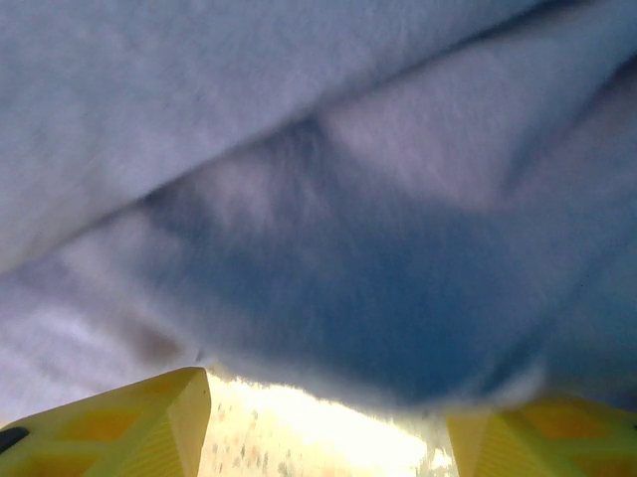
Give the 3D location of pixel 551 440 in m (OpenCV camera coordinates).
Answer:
(0.036, 0.031, 0.060)

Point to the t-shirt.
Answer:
(300, 149)

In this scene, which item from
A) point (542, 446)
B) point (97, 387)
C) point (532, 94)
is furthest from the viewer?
point (97, 387)

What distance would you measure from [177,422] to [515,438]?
61 millimetres

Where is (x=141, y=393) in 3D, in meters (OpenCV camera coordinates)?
(-0.036, 0.030, 0.077)

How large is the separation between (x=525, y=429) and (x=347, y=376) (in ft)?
0.119

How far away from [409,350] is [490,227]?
3.3cm

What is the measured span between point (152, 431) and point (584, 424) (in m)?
0.074

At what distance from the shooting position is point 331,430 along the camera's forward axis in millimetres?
124

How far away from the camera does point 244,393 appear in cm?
13.2

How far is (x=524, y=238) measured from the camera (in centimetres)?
8.5

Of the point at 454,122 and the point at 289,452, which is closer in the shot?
the point at 454,122

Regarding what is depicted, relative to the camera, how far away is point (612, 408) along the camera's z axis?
6.8 centimetres

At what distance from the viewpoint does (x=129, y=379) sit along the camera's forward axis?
0.117 metres

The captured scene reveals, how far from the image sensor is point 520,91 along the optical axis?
0.079 meters

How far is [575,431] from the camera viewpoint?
0.218 feet

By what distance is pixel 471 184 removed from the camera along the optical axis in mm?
84

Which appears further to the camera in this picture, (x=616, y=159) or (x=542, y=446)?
(x=616, y=159)
